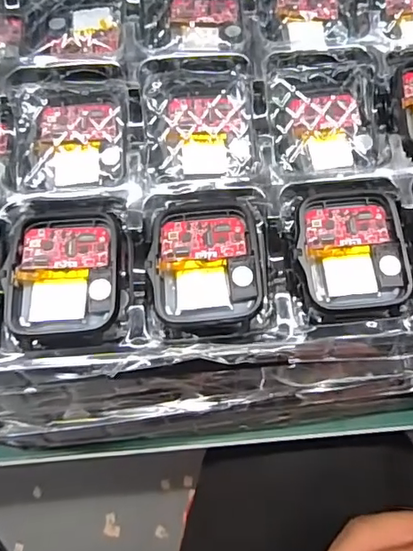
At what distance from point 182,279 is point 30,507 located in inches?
41.24

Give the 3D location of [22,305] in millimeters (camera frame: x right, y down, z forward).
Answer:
(-63, 9, 181)

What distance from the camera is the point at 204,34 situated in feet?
0.650

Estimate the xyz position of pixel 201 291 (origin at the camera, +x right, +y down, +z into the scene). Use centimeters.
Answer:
(-0.2, 0.5, 17.9)

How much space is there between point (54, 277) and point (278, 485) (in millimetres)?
254

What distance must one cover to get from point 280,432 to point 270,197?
147 millimetres

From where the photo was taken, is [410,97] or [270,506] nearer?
[410,97]

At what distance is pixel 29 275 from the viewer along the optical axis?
0.183 m

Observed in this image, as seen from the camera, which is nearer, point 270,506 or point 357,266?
point 357,266

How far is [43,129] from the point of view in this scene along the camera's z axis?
201mm

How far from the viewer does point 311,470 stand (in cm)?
36.5

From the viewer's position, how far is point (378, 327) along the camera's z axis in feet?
0.552

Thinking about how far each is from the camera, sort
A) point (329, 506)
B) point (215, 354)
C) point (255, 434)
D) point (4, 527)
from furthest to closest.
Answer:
point (4, 527)
point (329, 506)
point (255, 434)
point (215, 354)

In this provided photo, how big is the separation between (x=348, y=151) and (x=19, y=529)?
107.4 centimetres

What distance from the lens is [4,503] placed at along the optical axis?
104.8 centimetres

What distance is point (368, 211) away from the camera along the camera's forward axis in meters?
0.182

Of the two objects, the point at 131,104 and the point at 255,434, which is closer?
the point at 131,104

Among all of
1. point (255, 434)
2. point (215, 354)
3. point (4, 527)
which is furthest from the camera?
point (4, 527)

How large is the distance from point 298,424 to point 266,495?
122 millimetres

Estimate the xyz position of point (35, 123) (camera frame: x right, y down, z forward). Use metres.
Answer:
(-0.069, -0.061, 0.200)

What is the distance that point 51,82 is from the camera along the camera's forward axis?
7.95 inches

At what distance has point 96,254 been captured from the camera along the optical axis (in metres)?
0.184

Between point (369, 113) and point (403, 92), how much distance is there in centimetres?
1.6
